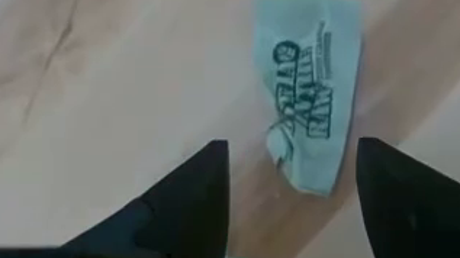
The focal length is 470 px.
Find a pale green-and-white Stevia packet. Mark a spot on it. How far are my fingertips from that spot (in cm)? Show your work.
Where the fingertips would meet: at (297, 160), depth ≈ 11.0 cm
Pale green-and-white Stevia packet: at (306, 22), depth ≈ 13.8 cm
Forward = object depth − fingertip depth = 13.8 − 11.0 = 2.8 cm
Right of the fingertips ≈ 0.5 cm
Down from the fingertips ≈ -3.5 cm
Distance = √(forward² + right² + down²) = √(2.8² + 0.5² + (-3.5)²) = 4.5 cm
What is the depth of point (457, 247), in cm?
6.4
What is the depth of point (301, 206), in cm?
12.9
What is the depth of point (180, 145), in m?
0.141
